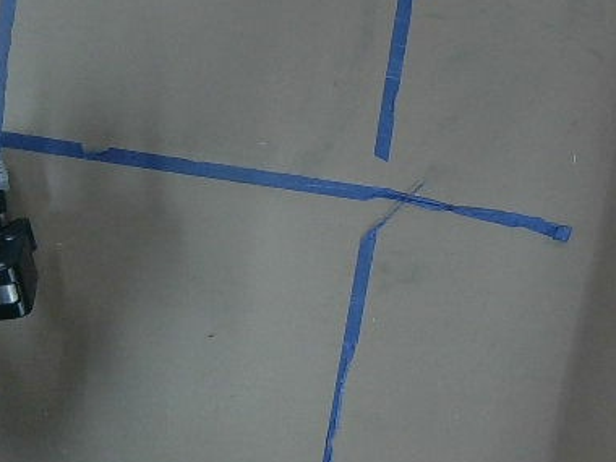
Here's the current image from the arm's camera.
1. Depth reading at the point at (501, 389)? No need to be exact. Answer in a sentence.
It's roughly 51 cm from the lens.
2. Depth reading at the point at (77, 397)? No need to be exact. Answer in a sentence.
It's roughly 50 cm from the lens.
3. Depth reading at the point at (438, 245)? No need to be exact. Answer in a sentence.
It's roughly 49 cm from the lens.
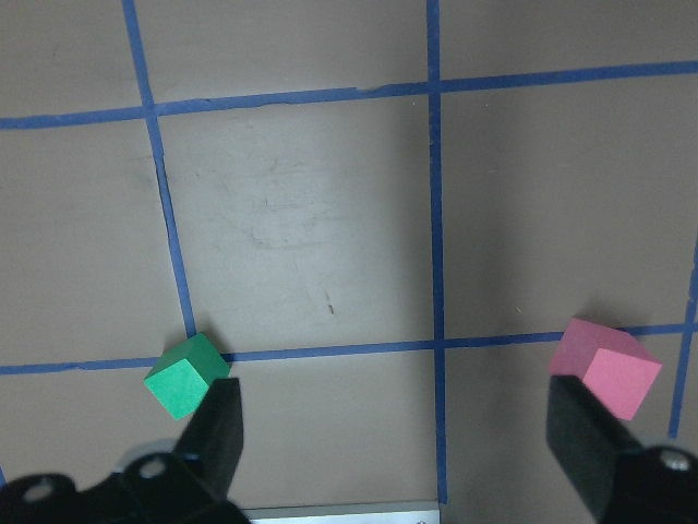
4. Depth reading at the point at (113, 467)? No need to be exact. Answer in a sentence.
It's roughly 54 cm from the lens.
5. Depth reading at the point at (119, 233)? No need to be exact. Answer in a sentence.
It's roughly 46 cm from the lens.
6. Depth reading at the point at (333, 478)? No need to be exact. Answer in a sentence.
It's roughly 54 cm from the lens.
